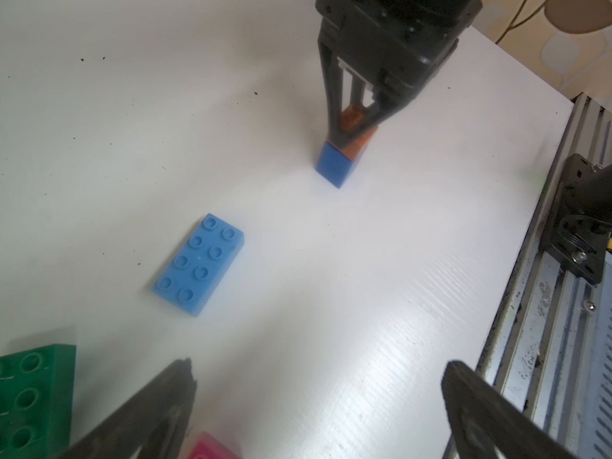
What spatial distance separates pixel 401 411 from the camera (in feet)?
0.607

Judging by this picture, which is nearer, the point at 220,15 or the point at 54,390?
the point at 54,390

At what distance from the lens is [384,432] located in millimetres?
178

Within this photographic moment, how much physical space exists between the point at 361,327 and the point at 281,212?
112mm

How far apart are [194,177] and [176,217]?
0.038 metres

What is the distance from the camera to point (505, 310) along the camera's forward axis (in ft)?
0.772

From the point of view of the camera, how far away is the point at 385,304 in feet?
0.702

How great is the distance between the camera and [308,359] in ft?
0.613

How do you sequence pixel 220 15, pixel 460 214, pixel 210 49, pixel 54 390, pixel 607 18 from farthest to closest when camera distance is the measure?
pixel 607 18 > pixel 220 15 > pixel 210 49 > pixel 460 214 > pixel 54 390

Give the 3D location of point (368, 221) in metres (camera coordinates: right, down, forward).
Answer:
(0.060, -0.007, 0.242)

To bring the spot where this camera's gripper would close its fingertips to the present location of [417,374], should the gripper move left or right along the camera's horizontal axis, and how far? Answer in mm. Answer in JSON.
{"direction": "right", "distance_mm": 83}

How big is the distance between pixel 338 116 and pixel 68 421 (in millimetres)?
251

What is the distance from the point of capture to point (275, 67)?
0.299 meters

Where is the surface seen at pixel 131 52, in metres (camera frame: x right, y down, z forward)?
(-0.175, -0.167, 0.266)

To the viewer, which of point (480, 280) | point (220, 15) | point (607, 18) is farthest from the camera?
point (607, 18)

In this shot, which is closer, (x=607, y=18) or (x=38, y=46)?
(x=38, y=46)

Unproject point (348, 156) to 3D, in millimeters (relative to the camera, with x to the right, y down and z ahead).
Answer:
(37, -59, 220)

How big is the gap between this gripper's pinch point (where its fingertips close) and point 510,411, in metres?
0.058

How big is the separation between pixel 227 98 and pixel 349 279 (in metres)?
0.209

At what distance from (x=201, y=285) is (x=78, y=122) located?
17.6 cm

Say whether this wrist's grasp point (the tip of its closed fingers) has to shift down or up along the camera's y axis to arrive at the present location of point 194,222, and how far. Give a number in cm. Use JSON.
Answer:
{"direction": "up", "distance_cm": 5.6}

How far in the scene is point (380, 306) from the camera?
212 mm

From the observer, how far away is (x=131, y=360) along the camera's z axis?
168 mm

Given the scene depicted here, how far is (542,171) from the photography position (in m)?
0.329

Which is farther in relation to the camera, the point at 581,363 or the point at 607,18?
the point at 607,18

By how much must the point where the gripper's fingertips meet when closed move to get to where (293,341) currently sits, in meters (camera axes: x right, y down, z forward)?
(-0.014, 0.027, 0.094)

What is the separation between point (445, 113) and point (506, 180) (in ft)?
0.367
